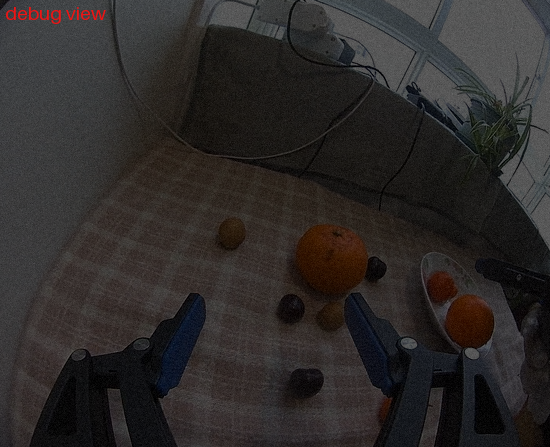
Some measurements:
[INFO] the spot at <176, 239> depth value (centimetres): 21.4
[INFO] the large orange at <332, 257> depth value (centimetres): 20.2
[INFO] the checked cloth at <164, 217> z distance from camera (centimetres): 22.8
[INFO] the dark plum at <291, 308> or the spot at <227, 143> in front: dark plum at <291, 308>
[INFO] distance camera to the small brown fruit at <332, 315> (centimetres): 19.2
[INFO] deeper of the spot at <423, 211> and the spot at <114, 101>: spot at <423, 211>
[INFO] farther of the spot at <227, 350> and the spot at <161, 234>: spot at <161, 234>
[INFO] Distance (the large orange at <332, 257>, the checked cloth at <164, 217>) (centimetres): 17.1
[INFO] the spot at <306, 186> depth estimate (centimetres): 35.8
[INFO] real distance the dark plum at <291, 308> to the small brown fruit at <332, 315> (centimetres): 3.9
